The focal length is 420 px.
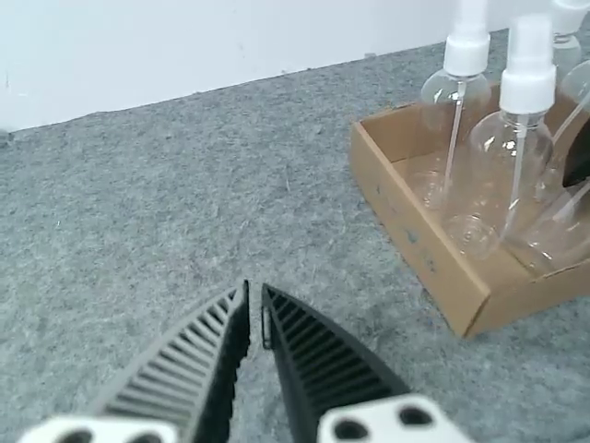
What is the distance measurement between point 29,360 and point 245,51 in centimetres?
39.2

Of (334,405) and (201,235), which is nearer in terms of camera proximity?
(334,405)

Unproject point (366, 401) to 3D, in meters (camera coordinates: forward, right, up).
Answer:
(0.080, 0.014, -0.034)

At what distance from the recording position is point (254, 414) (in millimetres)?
234

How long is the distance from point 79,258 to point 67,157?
0.471 feet

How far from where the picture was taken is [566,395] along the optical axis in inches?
9.01

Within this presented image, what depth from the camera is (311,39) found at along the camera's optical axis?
50.9 centimetres

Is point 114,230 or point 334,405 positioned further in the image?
point 114,230

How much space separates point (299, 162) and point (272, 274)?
0.418 ft

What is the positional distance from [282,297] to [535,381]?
0.627ft

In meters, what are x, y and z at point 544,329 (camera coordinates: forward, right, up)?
(0.254, 0.152, -0.064)

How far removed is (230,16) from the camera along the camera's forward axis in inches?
18.67

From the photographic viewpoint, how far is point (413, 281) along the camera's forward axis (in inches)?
11.39

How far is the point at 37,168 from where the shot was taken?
41.7 centimetres

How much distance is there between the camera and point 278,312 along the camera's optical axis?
116 mm

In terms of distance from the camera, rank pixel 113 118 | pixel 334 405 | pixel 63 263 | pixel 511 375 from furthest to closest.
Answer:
1. pixel 113 118
2. pixel 63 263
3. pixel 511 375
4. pixel 334 405

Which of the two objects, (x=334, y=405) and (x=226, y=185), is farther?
(x=226, y=185)

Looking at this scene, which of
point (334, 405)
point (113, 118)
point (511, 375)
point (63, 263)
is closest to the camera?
point (334, 405)

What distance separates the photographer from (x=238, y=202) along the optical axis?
0.36 metres

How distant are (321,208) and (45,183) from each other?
268 millimetres

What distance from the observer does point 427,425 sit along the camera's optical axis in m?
0.07

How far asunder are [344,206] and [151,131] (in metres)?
0.23

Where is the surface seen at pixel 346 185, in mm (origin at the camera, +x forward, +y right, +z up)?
(361, 45, 33)
